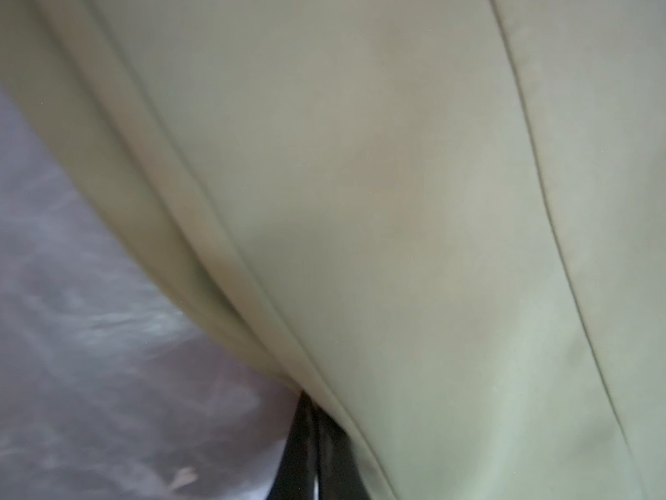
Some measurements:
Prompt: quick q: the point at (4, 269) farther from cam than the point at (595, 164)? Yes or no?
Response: no

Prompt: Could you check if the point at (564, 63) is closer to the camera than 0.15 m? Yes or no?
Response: yes

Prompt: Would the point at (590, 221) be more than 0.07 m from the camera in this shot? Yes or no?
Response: yes

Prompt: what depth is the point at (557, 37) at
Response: The depth is 0.087 m.

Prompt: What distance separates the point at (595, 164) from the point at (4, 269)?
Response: Approximately 0.178 m.

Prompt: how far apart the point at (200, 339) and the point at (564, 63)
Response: Roughly 0.137 m in a straight line.

